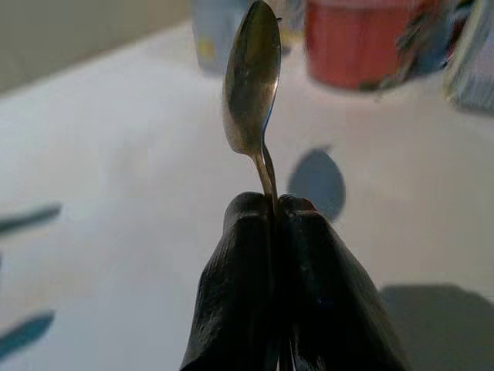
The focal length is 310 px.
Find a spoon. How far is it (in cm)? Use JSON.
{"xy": [252, 69], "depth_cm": 11.3}
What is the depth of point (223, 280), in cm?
6.2
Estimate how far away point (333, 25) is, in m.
0.263
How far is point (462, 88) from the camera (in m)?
0.253
